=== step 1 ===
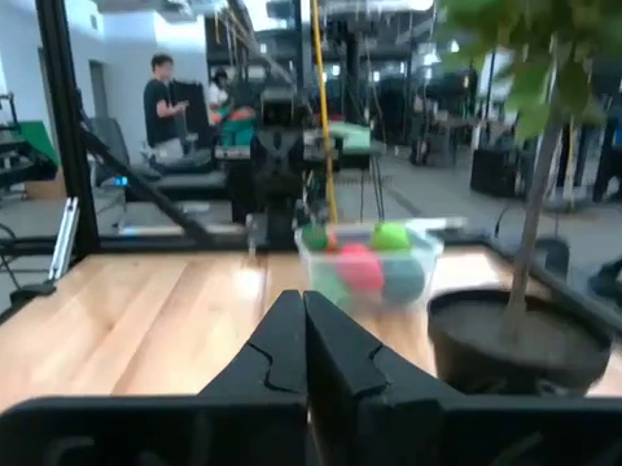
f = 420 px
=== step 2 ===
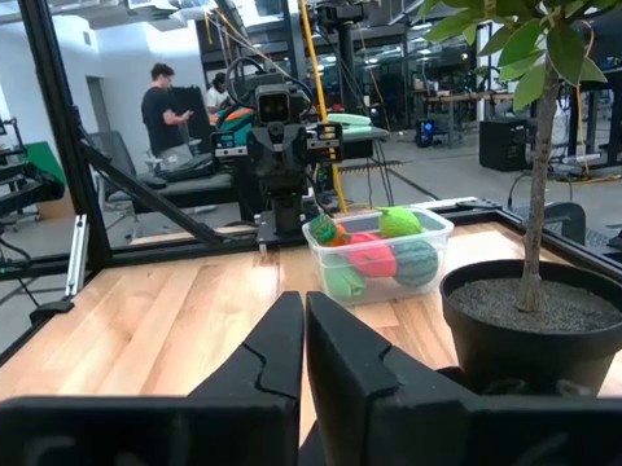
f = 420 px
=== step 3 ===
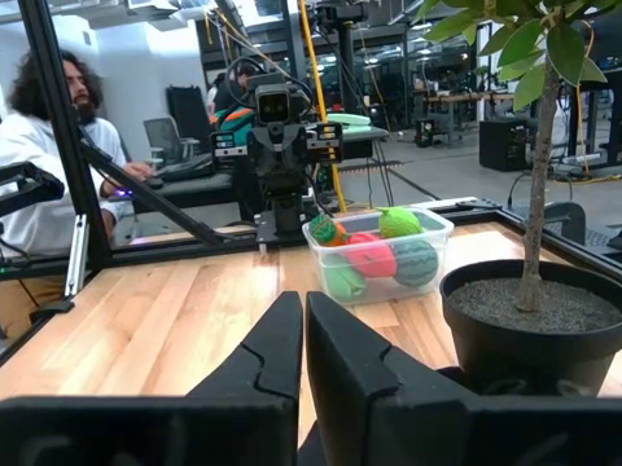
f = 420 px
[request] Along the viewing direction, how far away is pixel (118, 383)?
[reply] around 41.0 centimeters
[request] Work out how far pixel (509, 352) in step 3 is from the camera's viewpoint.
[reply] around 28.4 centimeters
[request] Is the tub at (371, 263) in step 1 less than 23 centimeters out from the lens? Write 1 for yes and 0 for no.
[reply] 0
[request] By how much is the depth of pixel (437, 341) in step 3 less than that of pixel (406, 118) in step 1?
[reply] 451.9 centimeters
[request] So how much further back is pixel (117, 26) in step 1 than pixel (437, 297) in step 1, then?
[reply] around 374.2 centimeters
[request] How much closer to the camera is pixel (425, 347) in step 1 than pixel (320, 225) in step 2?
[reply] 9.2 centimeters
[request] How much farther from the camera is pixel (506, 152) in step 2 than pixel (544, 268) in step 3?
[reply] 396.8 centimeters
